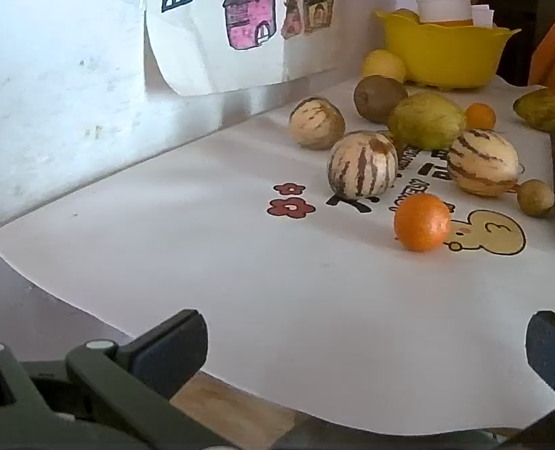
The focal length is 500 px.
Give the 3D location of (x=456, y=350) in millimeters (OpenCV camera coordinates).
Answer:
(78, 57, 208)

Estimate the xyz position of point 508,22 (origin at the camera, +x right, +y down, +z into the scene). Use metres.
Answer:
(0.467, -0.422, 0.897)

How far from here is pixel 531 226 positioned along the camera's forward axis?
312 mm

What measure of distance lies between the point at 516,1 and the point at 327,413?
0.98 metres

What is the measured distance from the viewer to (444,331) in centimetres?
22.0

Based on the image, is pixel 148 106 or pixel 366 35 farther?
pixel 366 35

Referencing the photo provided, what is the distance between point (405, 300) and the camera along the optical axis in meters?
0.24

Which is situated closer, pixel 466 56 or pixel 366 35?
pixel 466 56

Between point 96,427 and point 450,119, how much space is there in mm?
408

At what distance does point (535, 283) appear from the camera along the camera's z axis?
251 mm

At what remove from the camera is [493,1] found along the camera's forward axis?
0.89 metres

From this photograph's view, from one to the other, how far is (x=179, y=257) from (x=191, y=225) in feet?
0.12

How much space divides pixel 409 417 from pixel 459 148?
225mm

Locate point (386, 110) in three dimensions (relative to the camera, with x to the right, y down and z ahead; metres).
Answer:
(0.110, -0.117, 0.495)

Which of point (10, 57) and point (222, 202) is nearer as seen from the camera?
point (10, 57)

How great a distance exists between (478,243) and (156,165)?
24.4cm

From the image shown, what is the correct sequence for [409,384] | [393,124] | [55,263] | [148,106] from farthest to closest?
[393,124], [148,106], [55,263], [409,384]

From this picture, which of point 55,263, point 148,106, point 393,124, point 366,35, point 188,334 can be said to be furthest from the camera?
point 366,35

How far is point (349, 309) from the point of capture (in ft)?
0.78

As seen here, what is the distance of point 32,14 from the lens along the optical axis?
26.8 centimetres

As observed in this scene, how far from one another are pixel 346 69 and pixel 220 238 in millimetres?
458

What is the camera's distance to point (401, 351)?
0.21 metres

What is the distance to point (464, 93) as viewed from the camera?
0.67 meters
